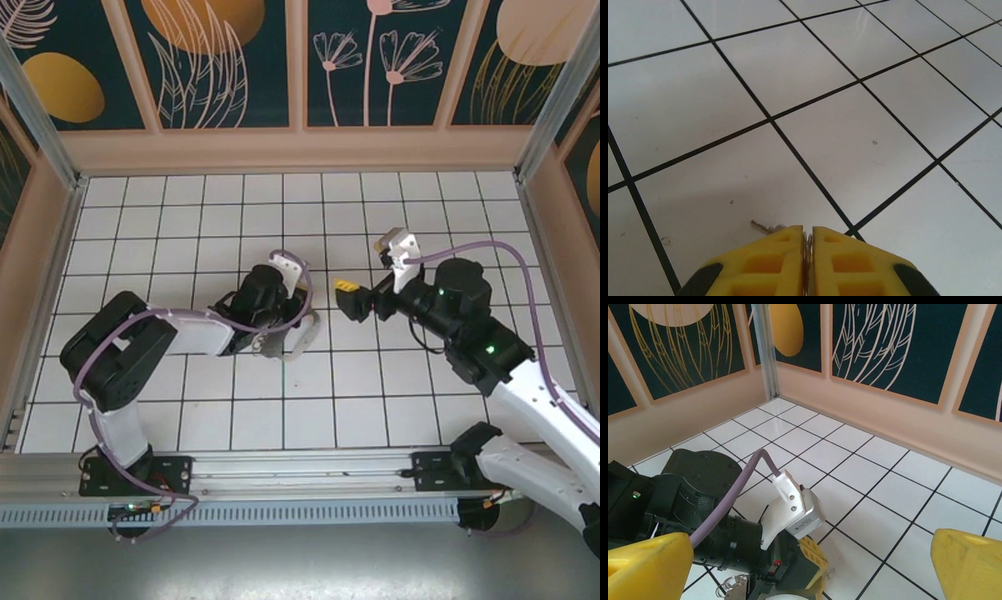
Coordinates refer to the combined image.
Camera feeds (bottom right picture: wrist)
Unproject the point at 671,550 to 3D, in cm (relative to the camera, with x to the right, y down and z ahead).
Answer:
(-4.5, 3.2, 8.1)

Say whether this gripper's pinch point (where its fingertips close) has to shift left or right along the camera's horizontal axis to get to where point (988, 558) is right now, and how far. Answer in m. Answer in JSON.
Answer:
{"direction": "right", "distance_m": 0.049}

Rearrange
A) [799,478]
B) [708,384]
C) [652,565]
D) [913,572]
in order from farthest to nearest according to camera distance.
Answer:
[708,384], [799,478], [913,572], [652,565]

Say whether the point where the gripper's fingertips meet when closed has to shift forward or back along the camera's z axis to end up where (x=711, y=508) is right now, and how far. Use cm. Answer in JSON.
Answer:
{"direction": "forward", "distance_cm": 11.3}

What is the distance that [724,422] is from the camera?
0.774 metres

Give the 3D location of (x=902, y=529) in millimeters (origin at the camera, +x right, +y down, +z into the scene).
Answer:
(173, 133, 427)

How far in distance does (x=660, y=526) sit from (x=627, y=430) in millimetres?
559

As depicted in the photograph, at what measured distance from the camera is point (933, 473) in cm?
53.2

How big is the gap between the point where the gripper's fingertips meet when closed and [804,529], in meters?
0.177

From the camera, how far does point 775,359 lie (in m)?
0.872

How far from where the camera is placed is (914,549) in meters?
0.398

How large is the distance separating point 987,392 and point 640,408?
2.705 feet

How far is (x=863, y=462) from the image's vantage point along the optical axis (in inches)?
22.67

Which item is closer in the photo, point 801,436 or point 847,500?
point 847,500

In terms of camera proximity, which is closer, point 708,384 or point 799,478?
point 799,478

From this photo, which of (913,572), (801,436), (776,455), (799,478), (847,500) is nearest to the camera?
(913,572)

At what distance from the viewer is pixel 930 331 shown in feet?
1.613

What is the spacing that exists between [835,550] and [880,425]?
1.328 feet

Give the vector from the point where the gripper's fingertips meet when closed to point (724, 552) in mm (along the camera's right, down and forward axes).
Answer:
(-87, 68, 161)

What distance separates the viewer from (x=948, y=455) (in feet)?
1.907

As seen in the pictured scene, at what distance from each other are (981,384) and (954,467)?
18.1cm

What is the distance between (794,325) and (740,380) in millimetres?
258

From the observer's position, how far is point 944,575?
85mm

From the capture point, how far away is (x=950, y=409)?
21.04 inches

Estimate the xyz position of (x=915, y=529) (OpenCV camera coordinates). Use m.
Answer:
(0.195, 0.132, 0.426)

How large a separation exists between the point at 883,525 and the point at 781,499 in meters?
0.244

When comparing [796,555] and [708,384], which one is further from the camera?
[708,384]
